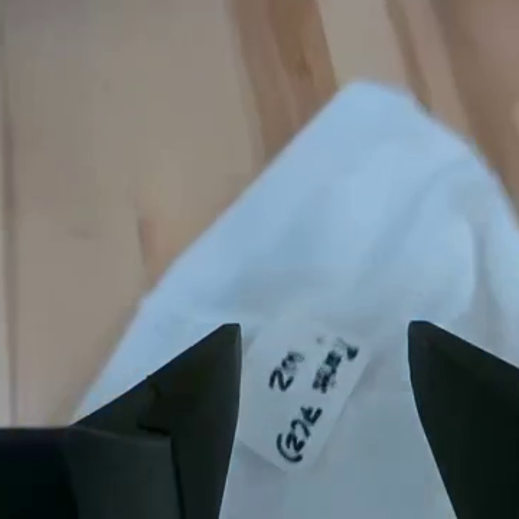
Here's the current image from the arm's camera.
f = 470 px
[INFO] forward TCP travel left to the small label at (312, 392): 0.032 meters
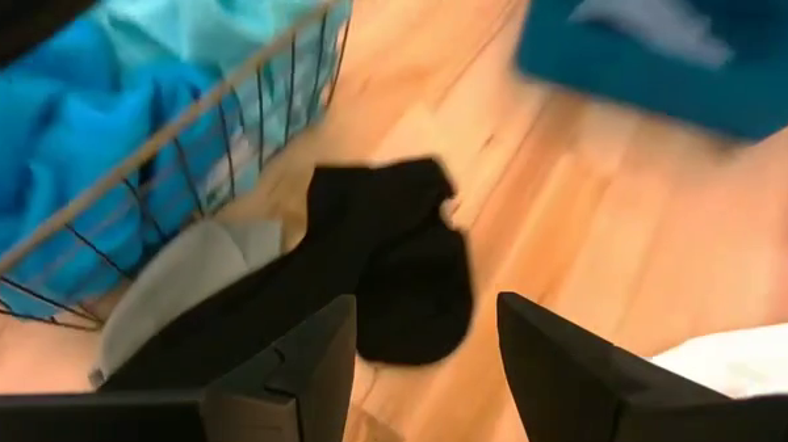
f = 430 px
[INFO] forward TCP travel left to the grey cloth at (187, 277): 0.132 meters
